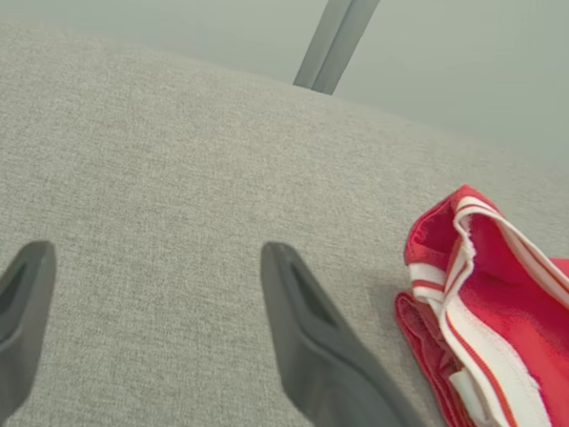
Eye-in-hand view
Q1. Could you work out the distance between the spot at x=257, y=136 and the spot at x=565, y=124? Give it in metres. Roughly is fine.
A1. 0.75

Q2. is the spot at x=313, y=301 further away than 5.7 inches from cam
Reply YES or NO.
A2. NO

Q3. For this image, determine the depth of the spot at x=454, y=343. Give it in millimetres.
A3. 219

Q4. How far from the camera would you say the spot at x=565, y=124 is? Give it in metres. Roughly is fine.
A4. 0.94

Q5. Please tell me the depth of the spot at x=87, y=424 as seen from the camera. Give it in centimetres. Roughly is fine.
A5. 15

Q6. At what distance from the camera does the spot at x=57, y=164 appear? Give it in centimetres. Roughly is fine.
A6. 24

